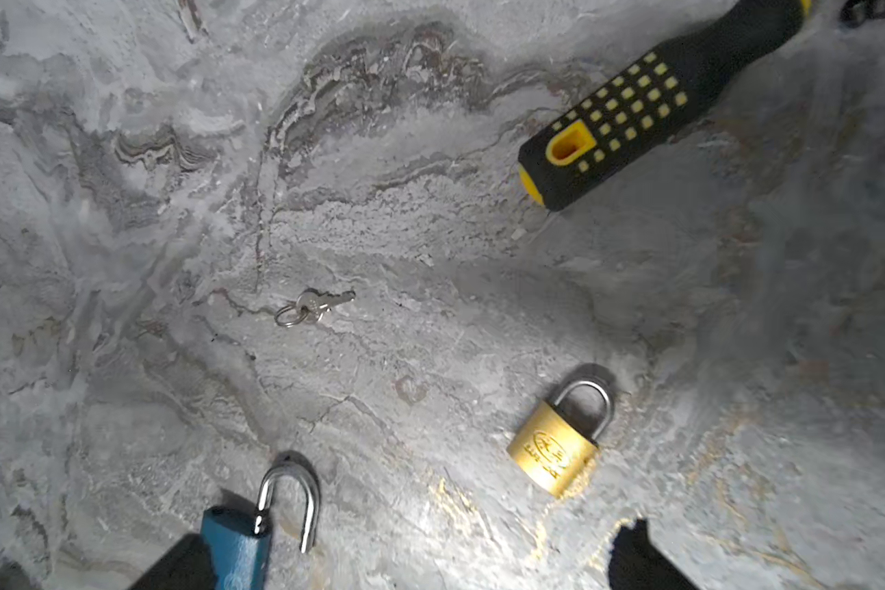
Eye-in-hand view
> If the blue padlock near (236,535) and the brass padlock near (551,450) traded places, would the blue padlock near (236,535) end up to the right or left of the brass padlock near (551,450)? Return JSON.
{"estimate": "right"}
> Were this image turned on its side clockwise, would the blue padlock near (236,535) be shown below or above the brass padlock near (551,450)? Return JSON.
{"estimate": "above"}
